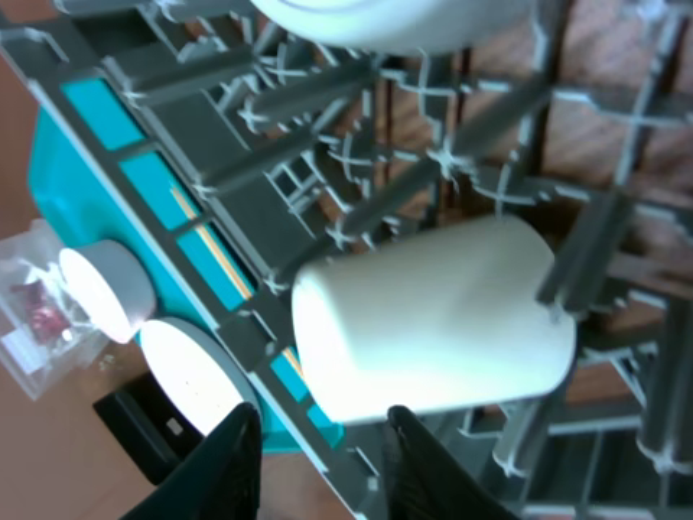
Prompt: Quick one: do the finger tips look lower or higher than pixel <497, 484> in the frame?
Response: The finger tips are higher in the frame.

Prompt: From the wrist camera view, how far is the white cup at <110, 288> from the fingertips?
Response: Around 41.9 centimetres, I'd say.

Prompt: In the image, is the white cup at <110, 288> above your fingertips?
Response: Yes.

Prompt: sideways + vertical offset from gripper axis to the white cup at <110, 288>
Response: You'd move 20.8 centimetres left and 14.7 centimetres down.

